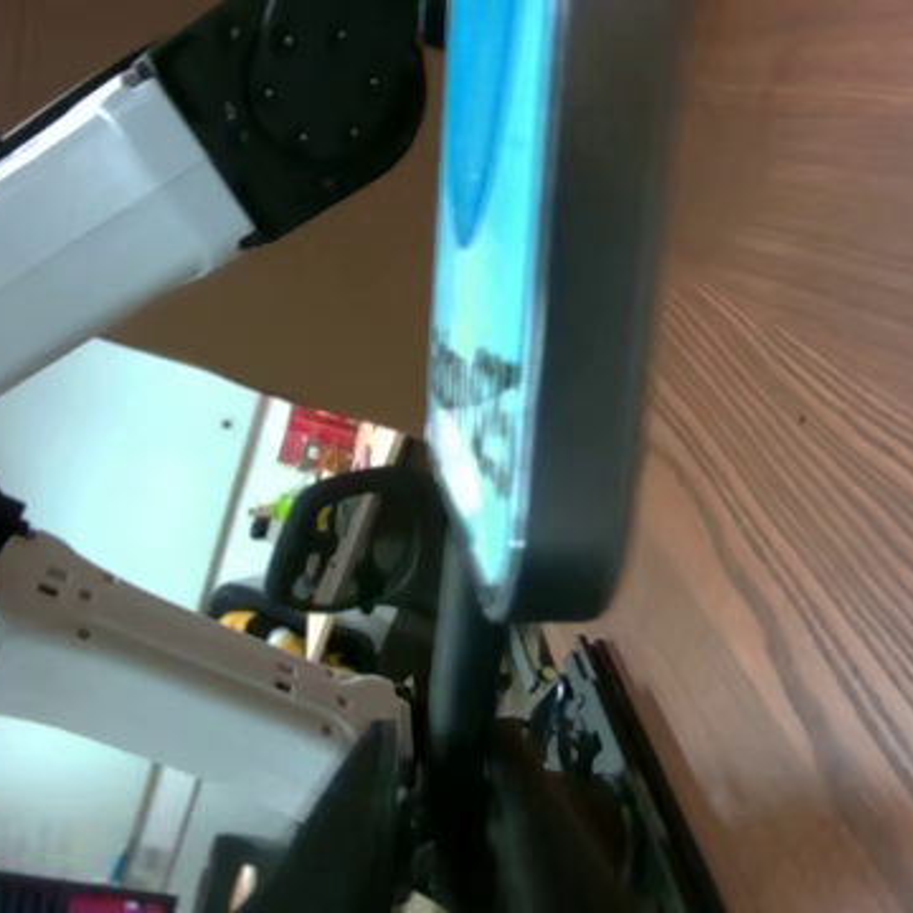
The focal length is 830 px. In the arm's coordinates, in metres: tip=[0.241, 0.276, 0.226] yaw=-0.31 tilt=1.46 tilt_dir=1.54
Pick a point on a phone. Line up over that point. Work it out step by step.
Phone: at (561, 64)
Where the gripper would land: right of the image
Gap right in the image ≈ 0.072 m, ignoring height (the point only appears left of the landing spot because of the viewpoint)
Gap up in the image ≈ -0.003 m
Image right, in the arm's axes = (cos(yaw), sin(yaw)) = (cos(-0.31), sin(-0.31)) = (0.952, -0.305)
Image up, in the arm's axes = (-sin(yaw), cos(yaw)) = (0.305, 0.952)
Move = gap right × image right + gap up × image up = 0.072 × (0.952, -0.305) + (-0.003) × (0.305, 0.952) = (0.068, -0.025) m
Goal = tip + move = (0.241, 0.276) + (0.068, -0.025) = (0.309, 0.251) m
Length of the move = √(0.068² + (-0.025)²) = 0.072 m
Lined up before the move (within 0.02 m)? 0.072 ≥ 0.02, so no
